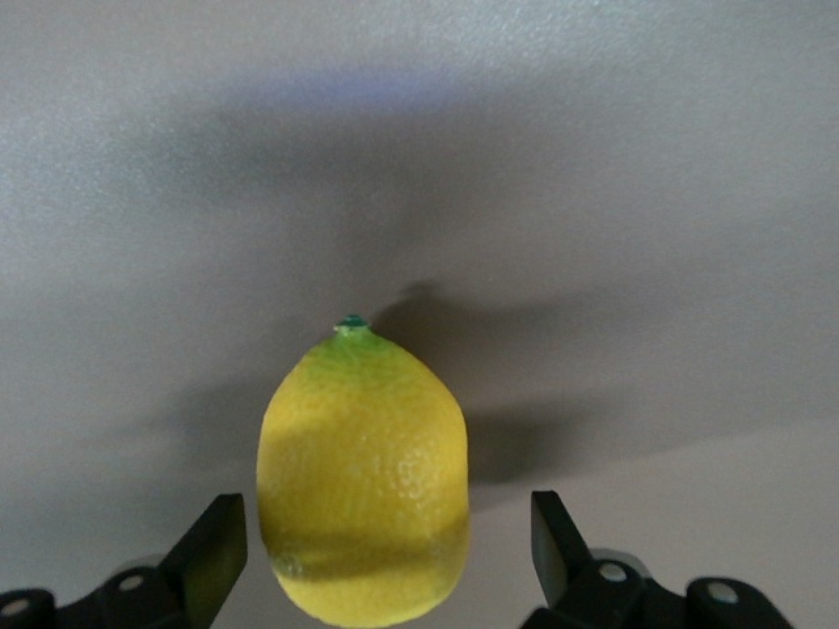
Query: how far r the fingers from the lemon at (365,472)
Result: 42 millimeters
